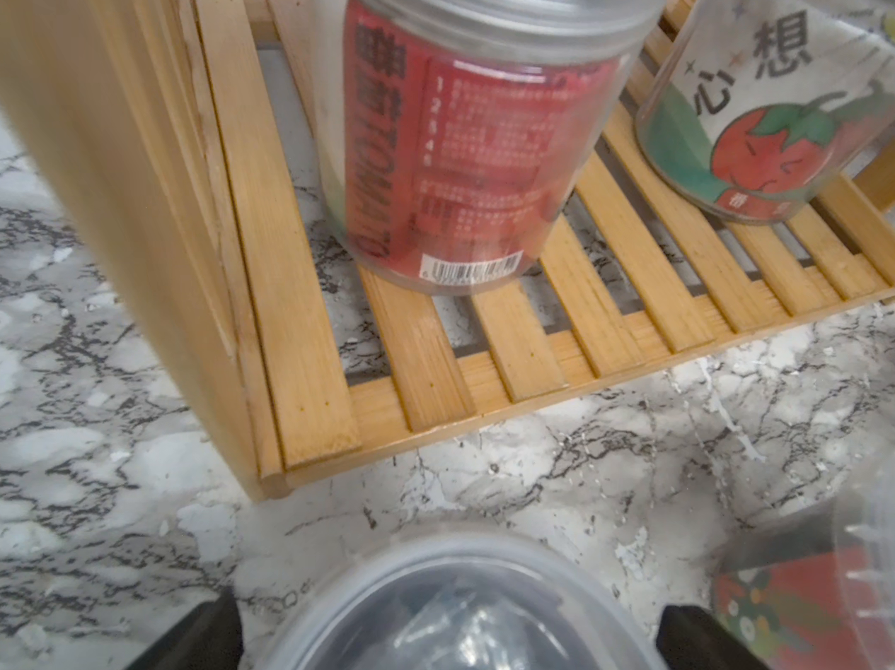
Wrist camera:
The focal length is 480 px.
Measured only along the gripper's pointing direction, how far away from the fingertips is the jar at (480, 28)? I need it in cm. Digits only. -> 3.9
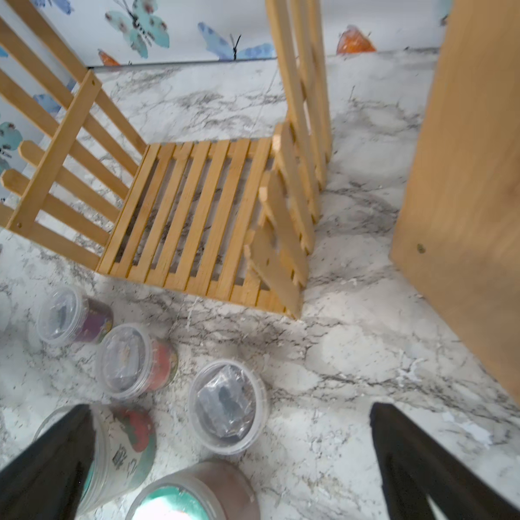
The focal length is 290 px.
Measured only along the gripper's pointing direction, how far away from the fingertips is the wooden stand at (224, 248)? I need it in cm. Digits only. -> 27.0
